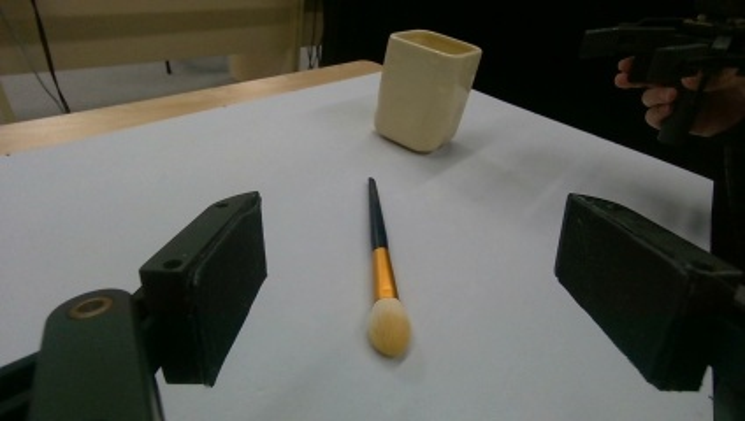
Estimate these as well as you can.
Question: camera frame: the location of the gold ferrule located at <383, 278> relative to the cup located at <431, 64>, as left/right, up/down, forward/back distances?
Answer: left 50 mm, down 187 mm, back 115 mm

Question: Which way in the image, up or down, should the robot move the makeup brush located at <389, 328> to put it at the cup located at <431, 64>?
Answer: up

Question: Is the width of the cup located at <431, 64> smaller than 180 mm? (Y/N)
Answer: Y

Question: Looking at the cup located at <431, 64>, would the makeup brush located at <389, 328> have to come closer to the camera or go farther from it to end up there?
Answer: farther

